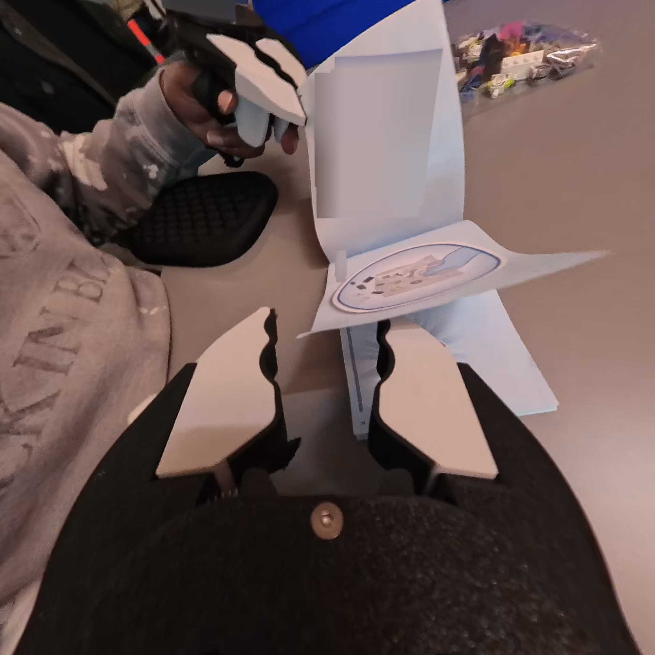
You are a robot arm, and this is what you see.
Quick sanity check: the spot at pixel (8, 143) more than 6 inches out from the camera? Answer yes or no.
yes

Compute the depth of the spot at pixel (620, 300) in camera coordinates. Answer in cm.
15.3 centimeters

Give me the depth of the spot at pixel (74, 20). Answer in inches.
29.7 inches

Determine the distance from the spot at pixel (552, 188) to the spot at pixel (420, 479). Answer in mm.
239 millimeters

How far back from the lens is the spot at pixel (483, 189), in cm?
21.9 centimeters

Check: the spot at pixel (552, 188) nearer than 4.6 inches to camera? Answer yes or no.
no

